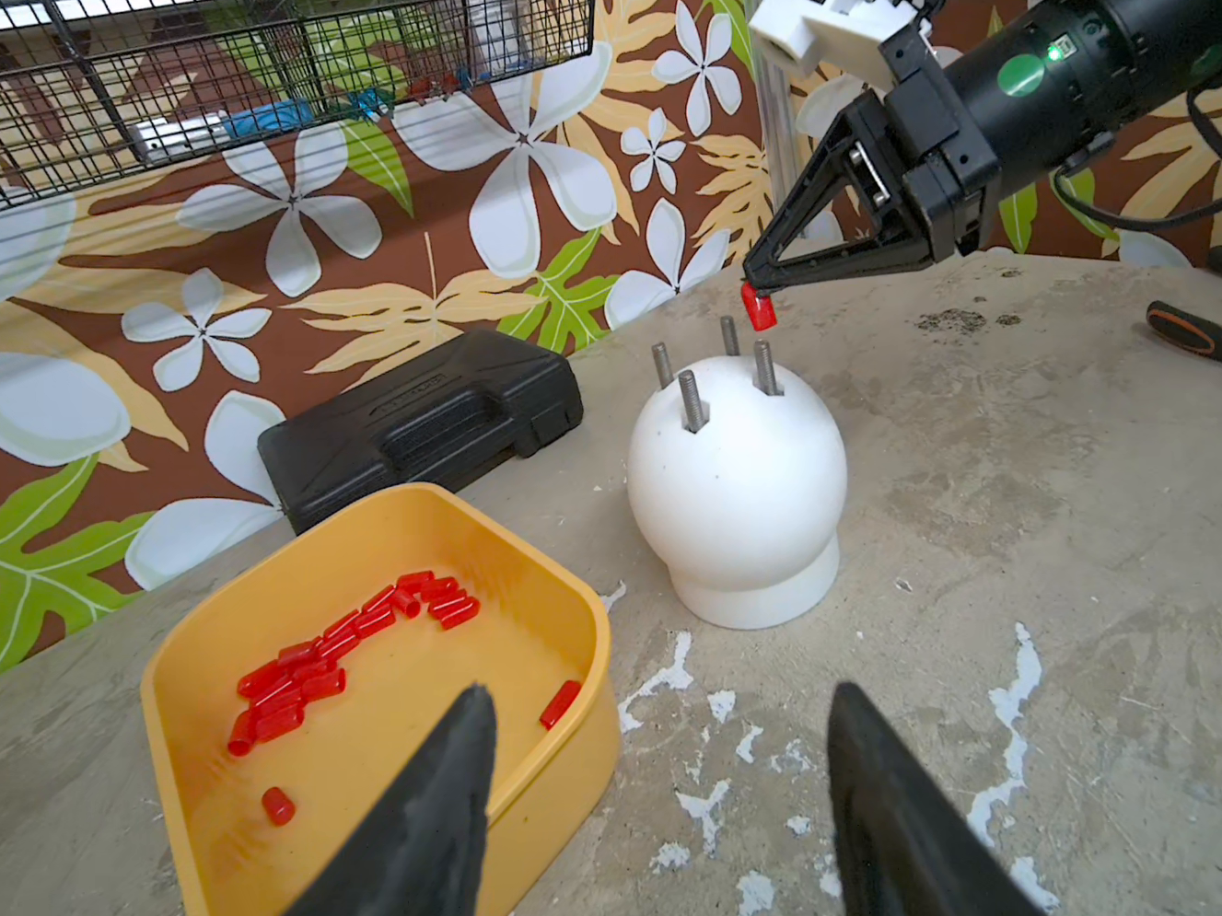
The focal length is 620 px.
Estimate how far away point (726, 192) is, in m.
0.86
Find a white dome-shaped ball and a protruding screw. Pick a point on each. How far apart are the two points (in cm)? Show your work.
White dome-shaped ball: at (736, 489), depth ≈ 28.1 cm
Protruding screw: at (686, 377), depth ≈ 29.4 cm
Offset in the image plane ≈ 5.2 cm
Depth offset = 29.4 - 28.1 = 1.3 cm
Total distance = √(offset in the image plane² + depth offset²) = √(5.2² + 1.3²) = 5.4 cm
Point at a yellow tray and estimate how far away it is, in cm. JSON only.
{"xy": [533, 643], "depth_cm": 34.1}
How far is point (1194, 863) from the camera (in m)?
0.20
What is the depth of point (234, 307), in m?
0.53
